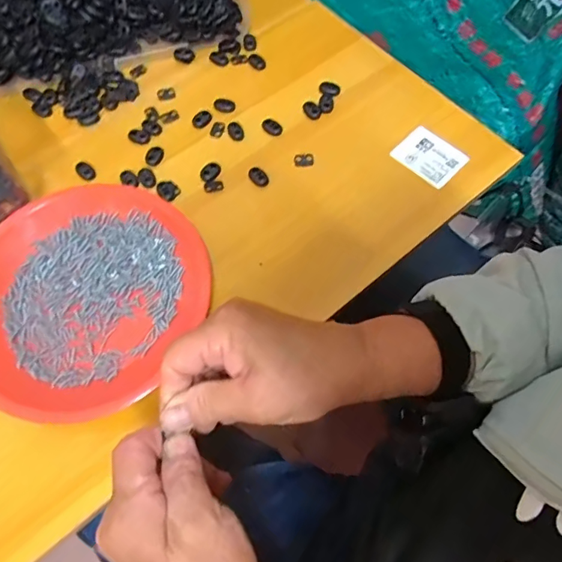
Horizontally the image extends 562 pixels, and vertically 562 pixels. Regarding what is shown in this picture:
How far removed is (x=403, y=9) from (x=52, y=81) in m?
0.638

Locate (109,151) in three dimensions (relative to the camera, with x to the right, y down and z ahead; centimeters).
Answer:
(-16.4, -12.4, 45.0)

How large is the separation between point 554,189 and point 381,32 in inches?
16.82

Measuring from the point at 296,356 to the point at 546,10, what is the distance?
85.1cm

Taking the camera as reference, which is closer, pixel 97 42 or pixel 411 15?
pixel 97 42

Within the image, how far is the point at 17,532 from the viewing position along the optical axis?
1.093 feet

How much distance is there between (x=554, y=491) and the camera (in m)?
0.198

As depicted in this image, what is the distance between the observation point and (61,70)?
481 mm

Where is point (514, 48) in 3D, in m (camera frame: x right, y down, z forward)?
(0.407, -0.404, 0.817)

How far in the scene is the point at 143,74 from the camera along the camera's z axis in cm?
49.2

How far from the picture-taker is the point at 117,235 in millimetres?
404

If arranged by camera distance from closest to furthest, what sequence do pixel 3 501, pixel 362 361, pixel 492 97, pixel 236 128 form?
pixel 362 361
pixel 3 501
pixel 236 128
pixel 492 97

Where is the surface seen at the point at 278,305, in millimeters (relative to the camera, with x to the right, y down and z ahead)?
(-2, 21, 399)

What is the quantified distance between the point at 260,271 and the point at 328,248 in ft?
0.208

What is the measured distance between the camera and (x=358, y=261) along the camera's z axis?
410mm

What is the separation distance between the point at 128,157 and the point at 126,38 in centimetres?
14.7

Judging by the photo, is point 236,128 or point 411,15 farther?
point 411,15

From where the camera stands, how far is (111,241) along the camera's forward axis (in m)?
0.402

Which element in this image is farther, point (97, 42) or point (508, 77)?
point (508, 77)

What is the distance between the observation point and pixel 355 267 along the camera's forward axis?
1.337ft

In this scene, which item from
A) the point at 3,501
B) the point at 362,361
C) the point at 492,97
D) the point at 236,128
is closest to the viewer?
the point at 362,361

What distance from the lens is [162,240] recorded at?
395 millimetres

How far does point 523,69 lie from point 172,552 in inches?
34.94
